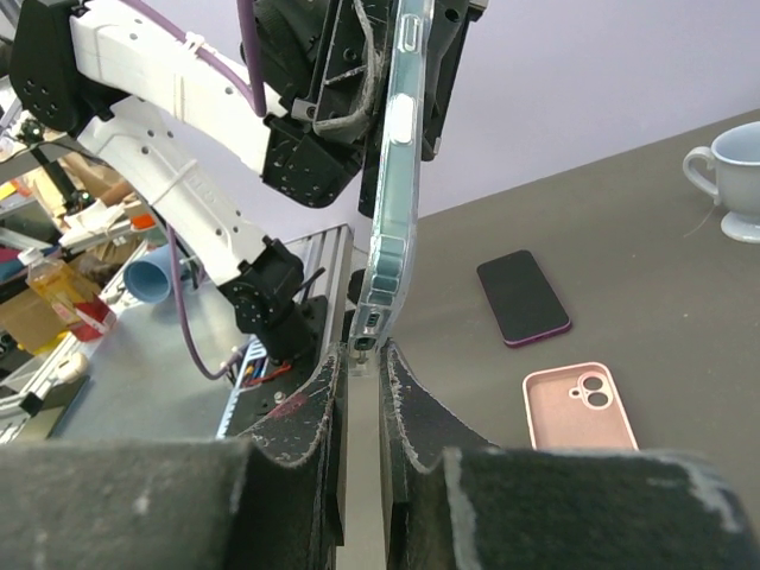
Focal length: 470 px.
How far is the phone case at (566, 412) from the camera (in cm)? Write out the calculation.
Actual span ~ 7.7 cm
Endpoints: (527, 419), (621, 404)
Span in the image = sqrt((621 - 527)**2 + (419 - 404)**2) = 95 px
Depth = focal length * actual span / span in the image = 470 * 7.7 / 95 = 38.1 cm
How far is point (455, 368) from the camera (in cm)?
48.6
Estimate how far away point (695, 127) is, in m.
0.718
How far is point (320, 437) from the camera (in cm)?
7.5
